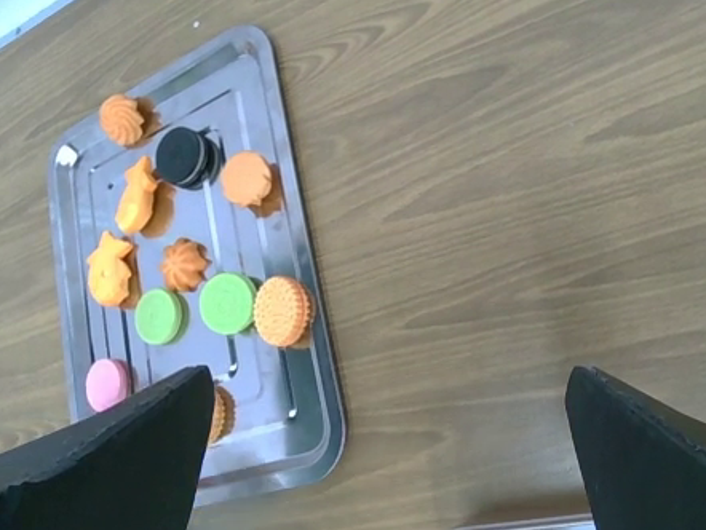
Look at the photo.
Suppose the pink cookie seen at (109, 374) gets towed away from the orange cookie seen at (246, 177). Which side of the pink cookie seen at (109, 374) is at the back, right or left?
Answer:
Right
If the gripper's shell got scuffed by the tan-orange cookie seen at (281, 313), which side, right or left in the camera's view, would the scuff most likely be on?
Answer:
Left
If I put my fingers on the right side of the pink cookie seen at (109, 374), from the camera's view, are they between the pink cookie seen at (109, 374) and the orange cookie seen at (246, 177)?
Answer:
Yes
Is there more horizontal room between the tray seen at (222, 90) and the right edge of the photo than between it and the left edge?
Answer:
Yes
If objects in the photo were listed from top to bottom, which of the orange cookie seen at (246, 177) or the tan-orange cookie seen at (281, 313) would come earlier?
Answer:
The orange cookie
